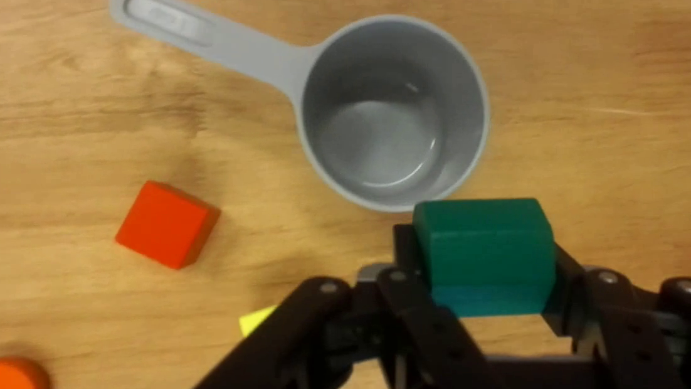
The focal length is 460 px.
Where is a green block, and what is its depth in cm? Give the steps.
Position in the image: (486, 240)
Endpoints: (424, 259), (553, 255)
Size in the image = √((553 - 424)² + (259 - 255)²) = 129 px
Real size ≈ 3.9 cm
Depth = focal length × real size / size in the image = 460 × 3.9 / 129 = 13.9 cm
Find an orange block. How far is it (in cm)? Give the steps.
Position in the image: (165, 229)
Endpoints: (151, 258), (184, 193)
Size in the image = √((184 - 151)² + (258 - 193)²) = 73 px
Real size ≈ 3.4 cm
Depth = focal length × real size / size in the image = 460 × 3.4 / 73 = 21.4 cm
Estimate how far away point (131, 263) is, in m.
0.242
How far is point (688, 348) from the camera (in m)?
0.116
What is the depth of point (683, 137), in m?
0.286
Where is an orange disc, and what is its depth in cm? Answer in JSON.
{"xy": [15, 381], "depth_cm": 22.4}
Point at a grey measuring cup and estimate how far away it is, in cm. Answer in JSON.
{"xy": [383, 86], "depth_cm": 25.4}
